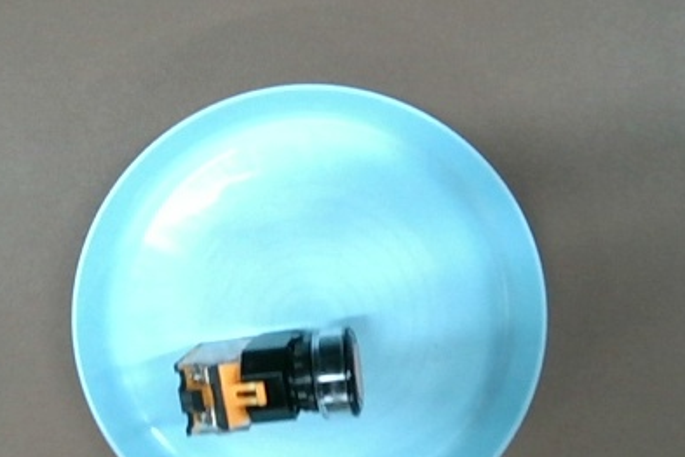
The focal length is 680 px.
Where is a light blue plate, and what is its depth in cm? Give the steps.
Position in the image: (298, 206)
Endpoints: (74, 318), (544, 318)
Span in pixels = 544 − 74 = 470 px
True span ≈ 18.4 cm
Distance from the camera = focal length × true span ÷ span in pixels = 680 × 18.4 ÷ 470 = 26.6 cm
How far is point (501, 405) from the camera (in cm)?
27.7
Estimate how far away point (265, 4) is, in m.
0.258
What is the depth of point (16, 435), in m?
0.290
